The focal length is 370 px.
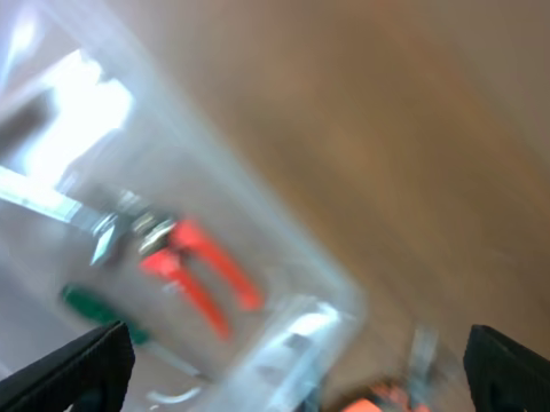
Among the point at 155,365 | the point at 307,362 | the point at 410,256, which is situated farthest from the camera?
the point at 410,256

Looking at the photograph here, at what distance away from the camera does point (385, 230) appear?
1.203ft

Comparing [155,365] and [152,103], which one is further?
[152,103]

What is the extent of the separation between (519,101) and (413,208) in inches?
6.62

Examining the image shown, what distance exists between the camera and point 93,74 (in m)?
0.332

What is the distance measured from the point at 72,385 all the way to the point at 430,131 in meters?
0.396

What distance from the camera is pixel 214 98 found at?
35.0cm

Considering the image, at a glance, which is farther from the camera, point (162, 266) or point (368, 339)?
point (368, 339)

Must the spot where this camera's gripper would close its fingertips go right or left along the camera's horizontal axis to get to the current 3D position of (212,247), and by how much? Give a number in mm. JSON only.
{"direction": "left", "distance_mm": 60}

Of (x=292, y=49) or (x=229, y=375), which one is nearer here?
(x=229, y=375)

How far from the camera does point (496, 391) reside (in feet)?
0.257

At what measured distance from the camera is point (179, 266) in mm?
326

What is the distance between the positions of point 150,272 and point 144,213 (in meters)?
0.051

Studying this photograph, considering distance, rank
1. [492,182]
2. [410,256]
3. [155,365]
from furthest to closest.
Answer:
[492,182] > [410,256] > [155,365]

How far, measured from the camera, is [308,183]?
1.172 feet

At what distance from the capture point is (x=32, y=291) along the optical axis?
0.303 m

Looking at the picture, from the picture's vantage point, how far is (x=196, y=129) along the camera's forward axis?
0.343 metres

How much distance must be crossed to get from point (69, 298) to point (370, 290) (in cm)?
26.2

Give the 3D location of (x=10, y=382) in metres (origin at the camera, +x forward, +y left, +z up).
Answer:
(0.066, 0.045, -0.030)

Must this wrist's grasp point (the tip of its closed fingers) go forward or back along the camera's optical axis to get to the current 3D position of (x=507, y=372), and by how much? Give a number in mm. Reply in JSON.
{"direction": "back", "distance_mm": 21}

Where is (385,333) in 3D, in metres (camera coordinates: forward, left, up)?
(0.353, -0.107, -0.124)

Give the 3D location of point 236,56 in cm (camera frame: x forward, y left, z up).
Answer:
(35.9, 3.6, 14.4)

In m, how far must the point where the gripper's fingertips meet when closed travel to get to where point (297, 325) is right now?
0.255

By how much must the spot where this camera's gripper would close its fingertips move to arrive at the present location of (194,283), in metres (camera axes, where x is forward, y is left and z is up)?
(0.231, 0.075, -0.032)

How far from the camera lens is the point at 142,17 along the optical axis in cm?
34.7

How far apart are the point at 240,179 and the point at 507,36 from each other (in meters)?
0.306

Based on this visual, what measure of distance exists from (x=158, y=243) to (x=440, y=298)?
27.9cm
